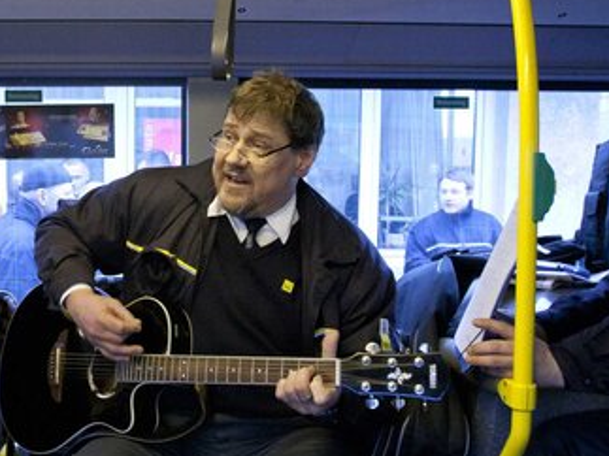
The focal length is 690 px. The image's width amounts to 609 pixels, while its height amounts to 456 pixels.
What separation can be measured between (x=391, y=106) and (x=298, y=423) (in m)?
1.98

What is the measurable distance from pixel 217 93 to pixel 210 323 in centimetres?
141

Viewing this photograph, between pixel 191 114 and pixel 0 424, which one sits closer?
pixel 0 424

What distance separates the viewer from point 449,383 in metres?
2.08

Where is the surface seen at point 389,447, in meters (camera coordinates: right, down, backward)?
(0.26, 0.69, -2.23)

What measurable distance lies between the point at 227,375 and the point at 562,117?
2.63 metres

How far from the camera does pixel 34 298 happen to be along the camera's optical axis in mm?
2297

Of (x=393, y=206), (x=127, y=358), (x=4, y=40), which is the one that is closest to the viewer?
(x=127, y=358)

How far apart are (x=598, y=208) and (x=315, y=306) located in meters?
1.65

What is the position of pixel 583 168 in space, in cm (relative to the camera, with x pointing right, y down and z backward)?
(152, -33, -390)

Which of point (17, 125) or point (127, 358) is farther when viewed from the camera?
point (17, 125)

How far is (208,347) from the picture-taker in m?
2.30

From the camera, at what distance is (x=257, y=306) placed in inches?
91.6

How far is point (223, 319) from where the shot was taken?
2.31m

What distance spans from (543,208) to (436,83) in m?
2.13

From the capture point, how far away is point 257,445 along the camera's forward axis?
226cm

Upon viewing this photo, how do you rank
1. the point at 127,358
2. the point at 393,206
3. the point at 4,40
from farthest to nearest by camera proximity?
the point at 393,206
the point at 4,40
the point at 127,358

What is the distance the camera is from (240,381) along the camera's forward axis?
81.9 inches

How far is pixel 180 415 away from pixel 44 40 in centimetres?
185

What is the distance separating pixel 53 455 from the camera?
240 centimetres

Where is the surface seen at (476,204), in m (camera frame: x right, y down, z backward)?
(0.92, -0.13, -3.84)

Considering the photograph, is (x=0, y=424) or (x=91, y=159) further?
(x=91, y=159)

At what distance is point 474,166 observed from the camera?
380cm
